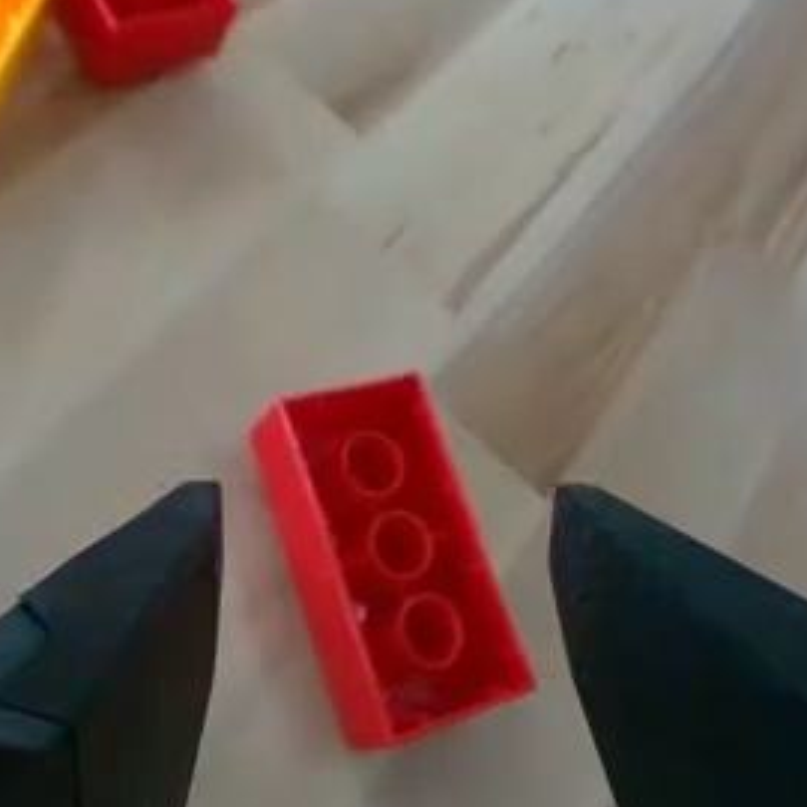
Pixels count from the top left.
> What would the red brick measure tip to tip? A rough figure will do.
6 centimeters
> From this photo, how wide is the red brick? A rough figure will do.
4 centimeters
